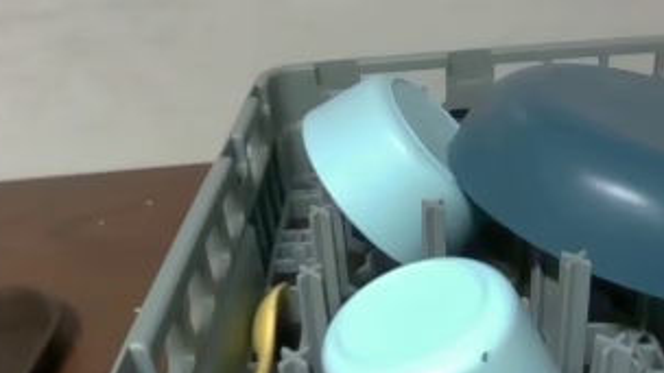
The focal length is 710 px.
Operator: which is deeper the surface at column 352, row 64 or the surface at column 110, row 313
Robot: The surface at column 352, row 64, it's more distant.
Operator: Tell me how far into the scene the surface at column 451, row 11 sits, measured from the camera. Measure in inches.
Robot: 22.7 inches.
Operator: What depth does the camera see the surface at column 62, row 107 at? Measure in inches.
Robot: The surface at column 62, row 107 sits about 24.2 inches away.
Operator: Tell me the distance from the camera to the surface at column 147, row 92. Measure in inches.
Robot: The depth is 23.9 inches.
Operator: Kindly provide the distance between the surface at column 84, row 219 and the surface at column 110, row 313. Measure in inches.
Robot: 5.8 inches
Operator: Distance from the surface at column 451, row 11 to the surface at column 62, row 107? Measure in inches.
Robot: 13.2 inches or so.
